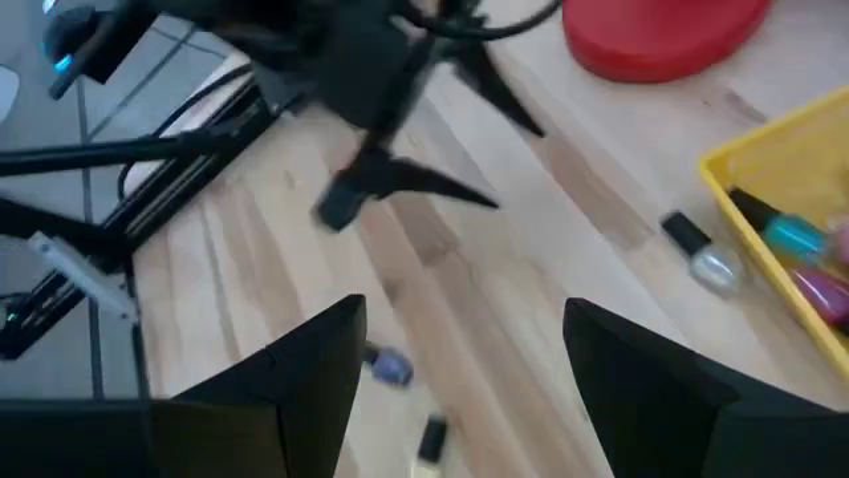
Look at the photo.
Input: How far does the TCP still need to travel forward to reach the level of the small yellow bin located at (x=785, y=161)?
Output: 6.6 in.
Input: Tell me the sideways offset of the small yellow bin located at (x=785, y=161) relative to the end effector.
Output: 8.2 in to the right.
